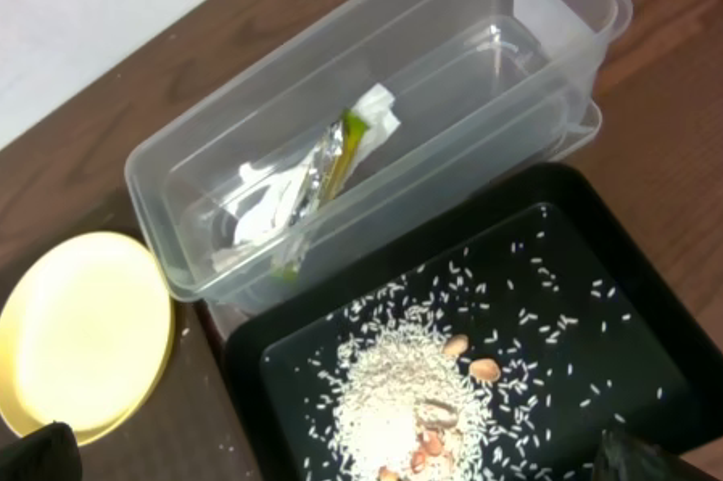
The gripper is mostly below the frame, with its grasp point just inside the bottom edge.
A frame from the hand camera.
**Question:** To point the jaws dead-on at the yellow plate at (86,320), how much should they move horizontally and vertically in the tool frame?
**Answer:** left: 217 mm, down: 151 mm

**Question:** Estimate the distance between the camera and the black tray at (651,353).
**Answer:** 314 mm

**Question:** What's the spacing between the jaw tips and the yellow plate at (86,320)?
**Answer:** 422 mm

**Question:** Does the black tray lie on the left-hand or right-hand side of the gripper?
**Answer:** right

